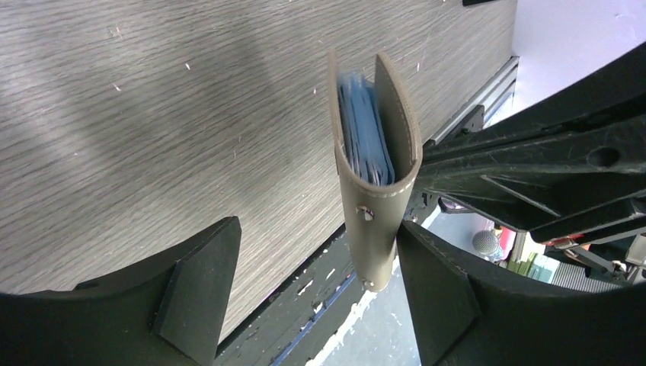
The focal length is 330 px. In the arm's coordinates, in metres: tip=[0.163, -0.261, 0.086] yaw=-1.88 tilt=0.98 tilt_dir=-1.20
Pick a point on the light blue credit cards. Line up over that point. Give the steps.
Light blue credit cards: at (364, 137)
Where the gripper would land: (315, 224)
Error right in the picture ≈ -0.001 m
Error up in the picture ≈ 0.044 m
Picture right, in the arm's axes = (cos(yaw), sin(yaw)) = (cos(-1.88), sin(-1.88)) = (-0.304, -0.953)
Picture up, in the arm's axes = (-sin(yaw), cos(yaw)) = (0.953, -0.304)
Move = error right · picture right + error up · picture up = -0.001 · (-0.304, -0.953) + 0.044 · (0.953, -0.304) = (0.042, -0.012) m
Goal = tip + move = (0.163, -0.261) + (0.042, -0.012) = (0.205, -0.273) m
Length of the move = √(0.042² + (-0.012)²) = 0.044 m
Lined up already (within 0.02 m)? 0.044 ≥ 0.02, so no
